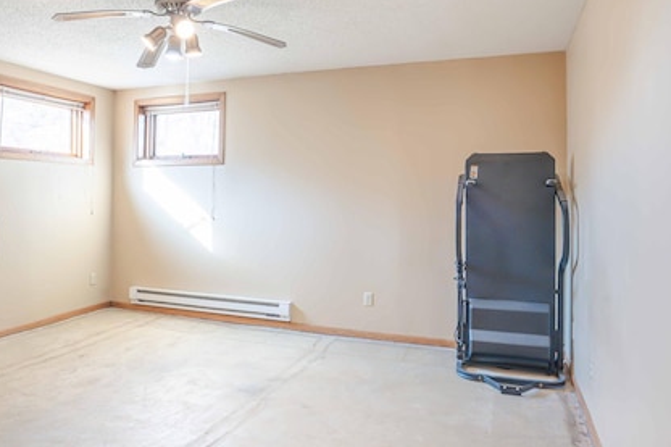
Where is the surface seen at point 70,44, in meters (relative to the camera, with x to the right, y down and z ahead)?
(-2.02, -1.36, 3.55)

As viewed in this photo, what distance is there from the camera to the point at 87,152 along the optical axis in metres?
4.92

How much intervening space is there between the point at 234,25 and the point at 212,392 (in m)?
2.41

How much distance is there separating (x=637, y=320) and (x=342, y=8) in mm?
2273

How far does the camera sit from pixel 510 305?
3.55 m

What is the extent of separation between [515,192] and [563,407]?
1.41 m

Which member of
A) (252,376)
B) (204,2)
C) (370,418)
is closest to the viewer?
(204,2)

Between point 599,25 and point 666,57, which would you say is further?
point 599,25

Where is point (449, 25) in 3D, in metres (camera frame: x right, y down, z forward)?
(0.75, -1.33, 3.29)

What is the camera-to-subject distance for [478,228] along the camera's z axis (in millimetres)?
3616

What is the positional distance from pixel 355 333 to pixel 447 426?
174 centimetres

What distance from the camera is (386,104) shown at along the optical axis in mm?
4289

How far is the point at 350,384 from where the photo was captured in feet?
10.8

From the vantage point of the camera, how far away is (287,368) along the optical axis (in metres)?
3.57

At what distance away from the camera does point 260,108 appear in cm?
464

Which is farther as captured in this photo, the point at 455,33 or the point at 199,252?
the point at 199,252

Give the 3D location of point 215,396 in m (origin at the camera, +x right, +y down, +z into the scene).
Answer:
(-0.75, 1.07, 3.02)

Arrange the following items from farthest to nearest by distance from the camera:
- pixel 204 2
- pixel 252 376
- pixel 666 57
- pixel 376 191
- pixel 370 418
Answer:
pixel 376 191 → pixel 252 376 → pixel 370 418 → pixel 204 2 → pixel 666 57

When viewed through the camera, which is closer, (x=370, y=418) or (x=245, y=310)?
(x=370, y=418)

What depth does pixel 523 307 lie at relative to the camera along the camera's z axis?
3526 mm

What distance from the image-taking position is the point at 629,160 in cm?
190

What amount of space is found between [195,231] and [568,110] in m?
3.51

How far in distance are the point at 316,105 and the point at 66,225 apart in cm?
275
